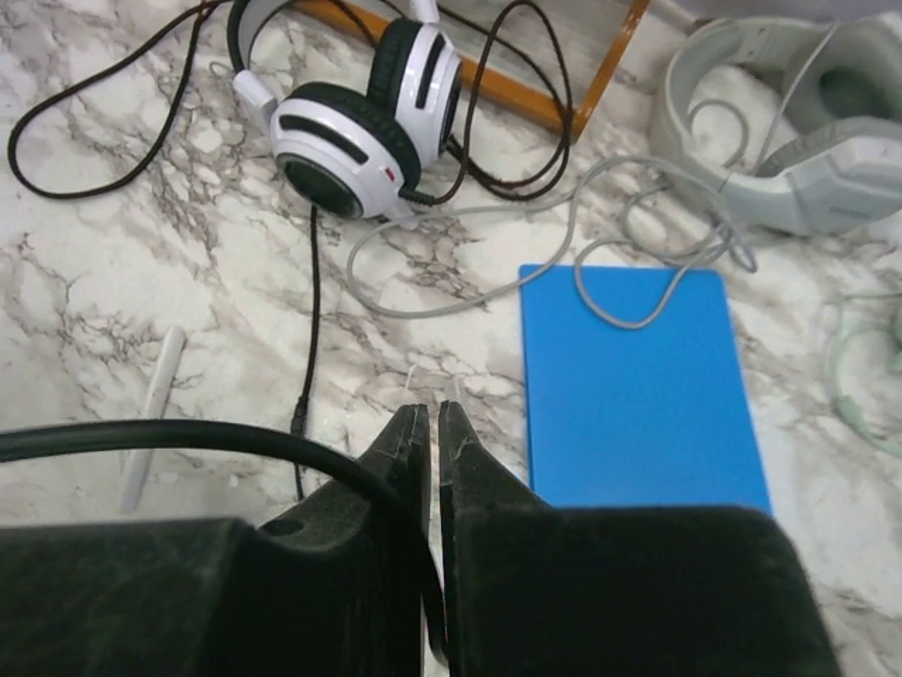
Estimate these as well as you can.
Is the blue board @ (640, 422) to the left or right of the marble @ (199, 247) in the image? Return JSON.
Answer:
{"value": "right"}
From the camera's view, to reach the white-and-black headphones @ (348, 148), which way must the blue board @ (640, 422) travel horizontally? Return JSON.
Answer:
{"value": "left"}
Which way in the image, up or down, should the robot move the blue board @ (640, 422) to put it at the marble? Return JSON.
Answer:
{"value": "up"}
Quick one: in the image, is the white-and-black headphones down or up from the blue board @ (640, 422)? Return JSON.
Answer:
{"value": "up"}
